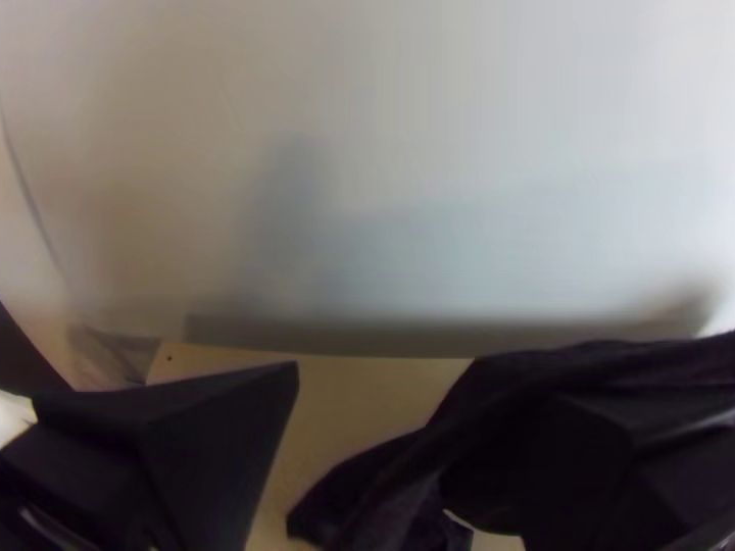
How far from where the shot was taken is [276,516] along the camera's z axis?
28.2cm

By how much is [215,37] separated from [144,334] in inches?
23.56

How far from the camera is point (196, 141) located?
37.0cm

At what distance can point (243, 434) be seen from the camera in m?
0.076

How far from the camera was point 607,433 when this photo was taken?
0.160 ft

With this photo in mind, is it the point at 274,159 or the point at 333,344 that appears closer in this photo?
the point at 274,159

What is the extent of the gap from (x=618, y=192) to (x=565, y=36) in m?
0.228

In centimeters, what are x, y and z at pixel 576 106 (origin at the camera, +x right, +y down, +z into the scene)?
(23.6, -19.6, 31.8)

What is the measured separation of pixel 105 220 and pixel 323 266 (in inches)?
14.64

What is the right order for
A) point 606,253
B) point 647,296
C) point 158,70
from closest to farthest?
point 158,70 → point 606,253 → point 647,296

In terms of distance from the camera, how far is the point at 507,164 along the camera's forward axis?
37.8cm

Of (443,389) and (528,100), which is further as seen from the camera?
(443,389)

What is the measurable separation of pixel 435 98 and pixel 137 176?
0.398 m

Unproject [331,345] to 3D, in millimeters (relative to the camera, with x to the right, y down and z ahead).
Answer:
(-64, 122, 607)

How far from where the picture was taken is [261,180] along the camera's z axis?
40.6cm

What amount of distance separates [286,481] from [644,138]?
0.593 metres

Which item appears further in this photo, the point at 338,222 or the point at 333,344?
the point at 333,344

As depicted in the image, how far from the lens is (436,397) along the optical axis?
1.280ft

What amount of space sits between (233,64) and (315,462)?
43.3 cm

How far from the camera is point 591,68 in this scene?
11.20 inches

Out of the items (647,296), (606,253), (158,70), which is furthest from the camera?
(647,296)

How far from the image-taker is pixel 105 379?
2.690 feet

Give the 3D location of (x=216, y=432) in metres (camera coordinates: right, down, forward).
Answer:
(-0.033, 0.034, 0.066)
